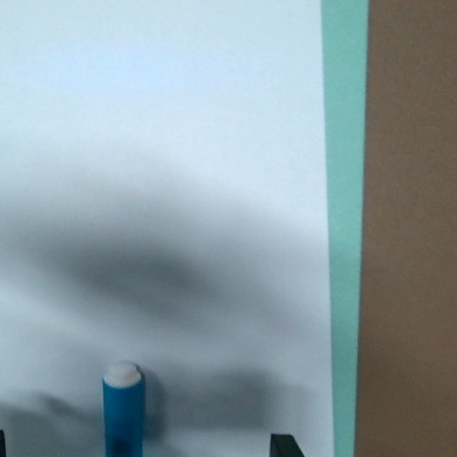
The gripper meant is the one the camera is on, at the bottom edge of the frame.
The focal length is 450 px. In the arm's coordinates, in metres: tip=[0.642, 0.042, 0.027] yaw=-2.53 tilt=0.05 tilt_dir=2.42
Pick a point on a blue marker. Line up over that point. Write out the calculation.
Blue marker: pixel (123, 383)
Where the gripper would land: (143, 419)
Error right in the image ≈ -0.007 m
Error up in the image ≈ 0.016 m
Image right, in the arm's axes = (cos(yaw), sin(yaw)) = (cos(-2.53), sin(-2.53)) = (-0.819, -0.574)
Image up, in the arm's axes = (-sin(yaw), cos(yaw)) = (0.574, -0.819)
Move = error right × image right + error up × image up = -0.007 × (-0.819, -0.574) + 0.016 × (0.574, -0.819) = (0.015, -0.009) m
Target = tip + move = (0.642, 0.042) + (0.015, -0.009) = (0.657, 0.033) m
Distance to move = √(0.015² + (-0.009)²) = 0.017 m
Lined up before moving (within 0.02 m)? 0.017 < 0.02, so yes
